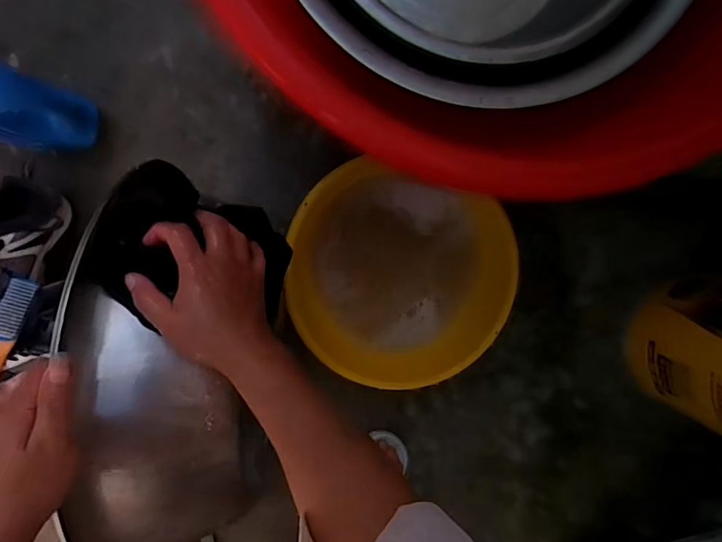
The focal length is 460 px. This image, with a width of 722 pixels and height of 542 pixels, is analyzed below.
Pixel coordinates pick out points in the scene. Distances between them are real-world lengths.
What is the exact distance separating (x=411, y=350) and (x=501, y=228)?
0.252 meters

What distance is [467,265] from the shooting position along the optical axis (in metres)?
0.771

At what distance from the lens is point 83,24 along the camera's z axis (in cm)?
70.5

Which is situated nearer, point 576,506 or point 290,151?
point 290,151

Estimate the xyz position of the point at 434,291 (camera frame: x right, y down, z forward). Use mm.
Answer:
(126, 34, 791)

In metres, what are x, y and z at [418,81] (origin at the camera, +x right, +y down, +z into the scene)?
(0.056, -0.184, 0.447)

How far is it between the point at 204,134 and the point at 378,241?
341 millimetres

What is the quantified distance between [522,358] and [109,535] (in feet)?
2.361

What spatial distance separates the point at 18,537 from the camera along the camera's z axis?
29.3 centimetres

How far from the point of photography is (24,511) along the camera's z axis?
11.60 inches

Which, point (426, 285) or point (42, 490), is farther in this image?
point (426, 285)

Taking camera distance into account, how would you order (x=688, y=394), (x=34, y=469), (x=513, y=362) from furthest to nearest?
(x=513, y=362) > (x=688, y=394) > (x=34, y=469)

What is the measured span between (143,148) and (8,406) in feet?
1.776

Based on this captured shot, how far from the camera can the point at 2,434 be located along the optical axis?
30.1cm

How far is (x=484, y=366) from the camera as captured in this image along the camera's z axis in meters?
0.874

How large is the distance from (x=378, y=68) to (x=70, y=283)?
0.326m

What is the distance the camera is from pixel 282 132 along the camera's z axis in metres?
0.780

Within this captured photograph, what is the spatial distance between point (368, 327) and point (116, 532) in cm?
48.8

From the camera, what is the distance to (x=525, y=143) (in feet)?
1.407

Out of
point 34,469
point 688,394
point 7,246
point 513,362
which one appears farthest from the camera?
point 513,362

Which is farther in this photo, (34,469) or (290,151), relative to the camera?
(290,151)

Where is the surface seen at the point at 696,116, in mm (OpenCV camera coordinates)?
(293, -134, 402)

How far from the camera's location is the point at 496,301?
2.454 feet
